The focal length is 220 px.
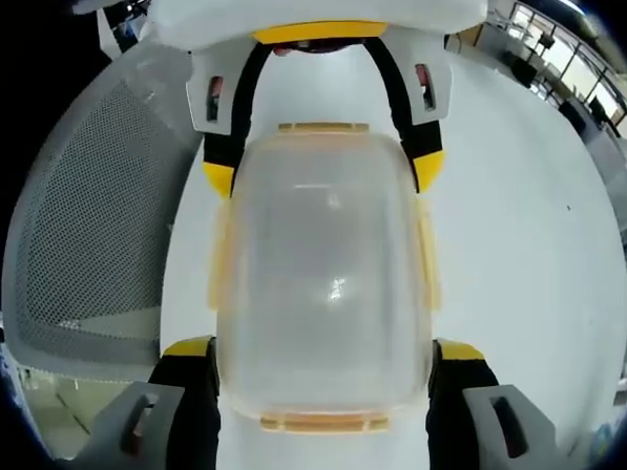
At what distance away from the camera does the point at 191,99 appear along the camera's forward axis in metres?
0.078

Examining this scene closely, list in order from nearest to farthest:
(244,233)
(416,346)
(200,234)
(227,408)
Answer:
1. (416,346)
2. (244,233)
3. (227,408)
4. (200,234)

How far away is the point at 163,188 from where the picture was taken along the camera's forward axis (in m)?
0.229

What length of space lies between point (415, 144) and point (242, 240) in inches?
4.23

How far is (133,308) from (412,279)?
25.2 centimetres

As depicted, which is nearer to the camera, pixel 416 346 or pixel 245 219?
pixel 416 346

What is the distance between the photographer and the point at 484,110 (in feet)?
0.856

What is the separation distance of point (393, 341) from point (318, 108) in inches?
10.40

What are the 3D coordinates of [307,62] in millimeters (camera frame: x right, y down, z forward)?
(-14, -307, 307)

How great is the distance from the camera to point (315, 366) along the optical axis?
93 millimetres

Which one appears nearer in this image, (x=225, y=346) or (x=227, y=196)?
(x=225, y=346)

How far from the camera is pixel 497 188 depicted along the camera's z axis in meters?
0.200

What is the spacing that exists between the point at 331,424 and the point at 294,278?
0.258 feet

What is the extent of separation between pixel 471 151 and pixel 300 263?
26.6 cm

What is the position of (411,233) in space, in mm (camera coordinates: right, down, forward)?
(53, -1, 114)

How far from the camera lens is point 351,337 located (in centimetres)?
9.8

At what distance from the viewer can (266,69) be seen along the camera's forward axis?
0.305 metres

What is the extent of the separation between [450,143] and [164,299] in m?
0.366

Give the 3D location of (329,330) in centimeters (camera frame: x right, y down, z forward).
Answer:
(0.7, 4.6, 10.1)

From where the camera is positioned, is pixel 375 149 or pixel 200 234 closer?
pixel 375 149

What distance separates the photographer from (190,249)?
0.191 metres

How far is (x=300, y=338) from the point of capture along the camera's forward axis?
100 millimetres

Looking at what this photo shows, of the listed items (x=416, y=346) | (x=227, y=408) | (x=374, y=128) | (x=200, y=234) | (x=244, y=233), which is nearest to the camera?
(x=416, y=346)
